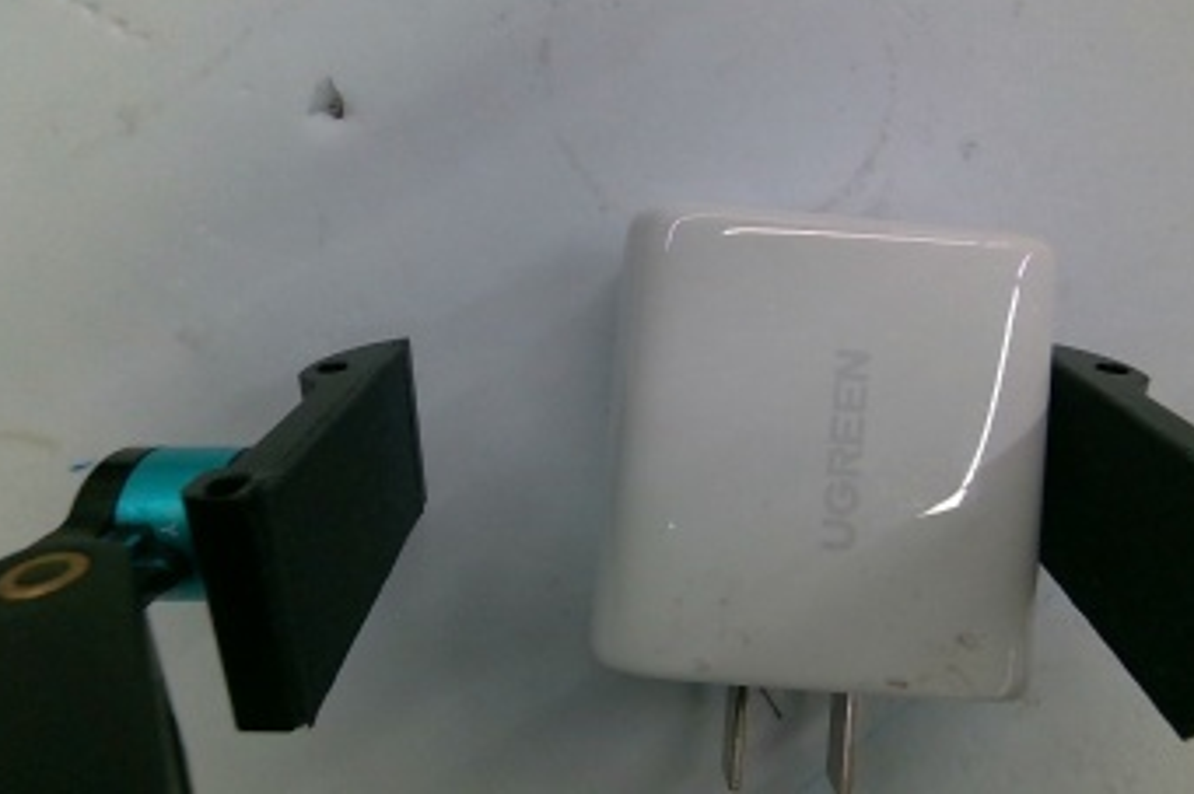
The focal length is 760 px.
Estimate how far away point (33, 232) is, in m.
0.102
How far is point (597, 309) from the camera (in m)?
0.104
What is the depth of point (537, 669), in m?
0.101
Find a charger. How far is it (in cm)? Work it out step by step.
Pixel: (817, 557)
Edges: (806, 686), (847, 219)
Size in the image = sqrt((847 - 806)^2 + (686 - 219)^2) = 469 px
Real size ≈ 4.8 cm
Distance = focal length * real size / size in the image = 760 * 4.8 / 469 = 7.8 cm
